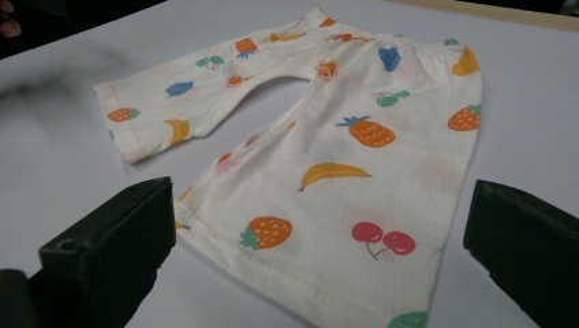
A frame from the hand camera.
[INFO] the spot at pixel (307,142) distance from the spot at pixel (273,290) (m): 0.108
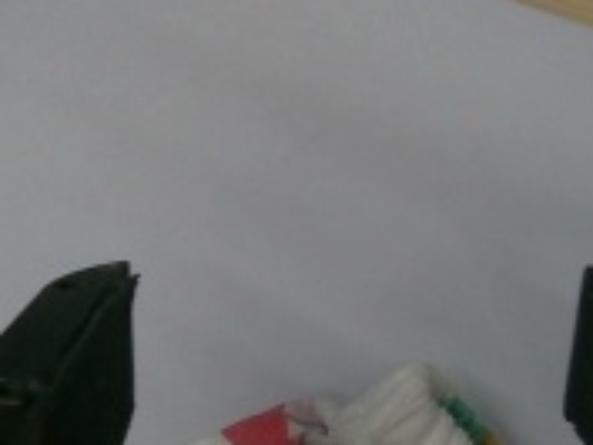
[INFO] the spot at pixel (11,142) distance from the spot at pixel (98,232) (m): 0.042
